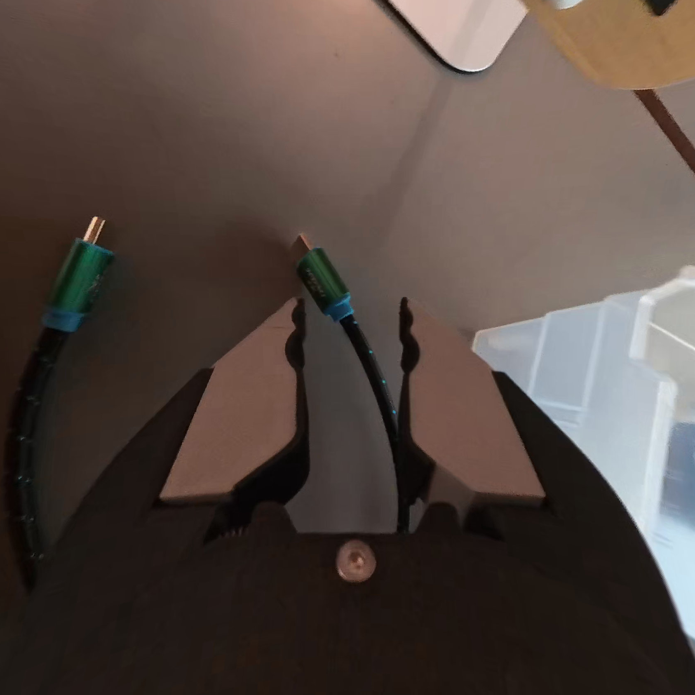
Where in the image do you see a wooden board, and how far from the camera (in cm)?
(643,34), 11.3 cm

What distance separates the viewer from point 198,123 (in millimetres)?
147

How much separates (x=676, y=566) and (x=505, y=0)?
0.393 meters

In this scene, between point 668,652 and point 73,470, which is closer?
point 668,652

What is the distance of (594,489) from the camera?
64 mm

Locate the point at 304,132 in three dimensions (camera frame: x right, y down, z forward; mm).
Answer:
(-21, -109, 162)

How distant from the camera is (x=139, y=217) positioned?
0.458 ft

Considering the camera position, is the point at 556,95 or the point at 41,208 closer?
the point at 41,208

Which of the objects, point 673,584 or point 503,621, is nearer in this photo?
point 503,621

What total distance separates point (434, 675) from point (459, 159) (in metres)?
0.222

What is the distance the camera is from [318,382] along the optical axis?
0.540 feet

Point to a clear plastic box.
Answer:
(601, 387)

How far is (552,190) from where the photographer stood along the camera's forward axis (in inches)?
8.52

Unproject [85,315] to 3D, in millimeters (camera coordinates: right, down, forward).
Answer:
(-104, -13, 134)

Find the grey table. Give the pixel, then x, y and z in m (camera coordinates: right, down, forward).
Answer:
(215, 129), at (-0.060, -0.101, 0.149)

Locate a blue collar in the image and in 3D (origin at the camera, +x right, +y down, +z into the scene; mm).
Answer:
(339,308), at (-3, -18, 146)

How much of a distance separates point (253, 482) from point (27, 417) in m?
0.114

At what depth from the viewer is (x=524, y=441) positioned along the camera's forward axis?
0.241ft

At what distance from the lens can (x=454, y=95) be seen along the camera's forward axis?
0.191 metres

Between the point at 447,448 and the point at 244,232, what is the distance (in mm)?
131

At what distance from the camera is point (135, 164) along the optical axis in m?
0.139
